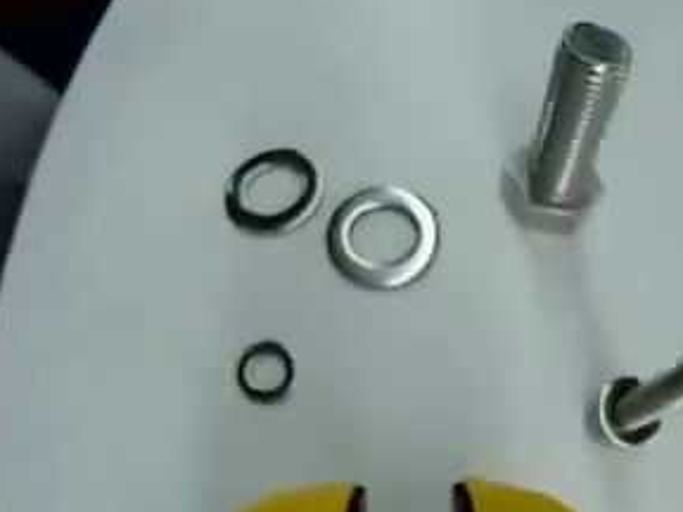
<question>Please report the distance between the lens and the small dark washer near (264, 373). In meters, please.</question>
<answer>Roughly 0.147 m from the viewpoint.</answer>
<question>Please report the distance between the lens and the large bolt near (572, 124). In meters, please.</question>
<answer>Roughly 0.120 m from the viewpoint.</answer>
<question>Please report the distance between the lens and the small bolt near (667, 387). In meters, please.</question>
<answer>Roughly 0.088 m from the viewpoint.</answer>
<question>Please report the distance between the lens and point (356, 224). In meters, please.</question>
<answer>Roughly 0.167 m from the viewpoint.</answer>
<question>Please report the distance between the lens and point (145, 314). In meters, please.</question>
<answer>Roughly 0.163 m from the viewpoint.</answer>
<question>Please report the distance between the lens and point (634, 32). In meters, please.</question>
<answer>Roughly 0.200 m from the viewpoint.</answer>
